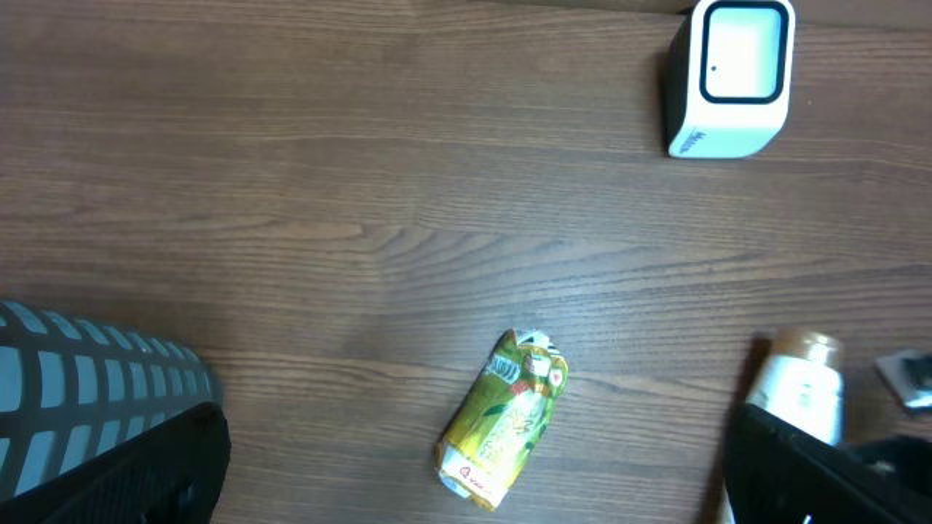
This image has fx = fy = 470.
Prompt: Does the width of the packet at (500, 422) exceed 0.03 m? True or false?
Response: true

